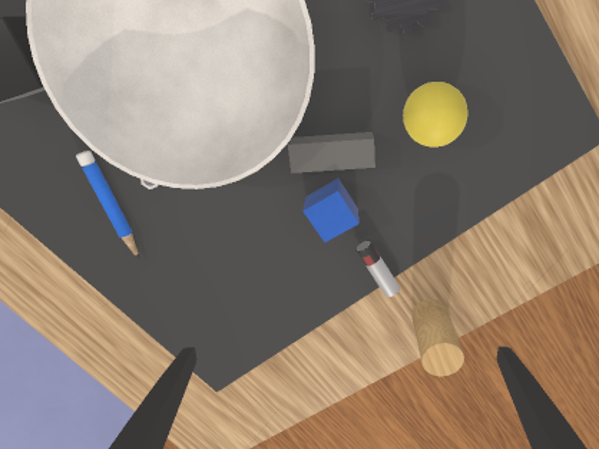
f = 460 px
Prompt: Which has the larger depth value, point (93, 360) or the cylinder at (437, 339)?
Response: point (93, 360)

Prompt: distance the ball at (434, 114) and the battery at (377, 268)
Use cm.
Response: 13.4

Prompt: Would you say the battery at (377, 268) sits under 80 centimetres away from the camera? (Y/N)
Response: Y.

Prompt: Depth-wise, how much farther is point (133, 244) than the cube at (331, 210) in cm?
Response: 5.3

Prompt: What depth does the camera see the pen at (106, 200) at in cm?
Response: 36.8

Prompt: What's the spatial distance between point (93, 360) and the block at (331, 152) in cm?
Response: 30.8

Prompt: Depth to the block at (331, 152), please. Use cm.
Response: 32.4

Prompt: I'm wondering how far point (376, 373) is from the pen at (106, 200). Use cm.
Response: 27.9

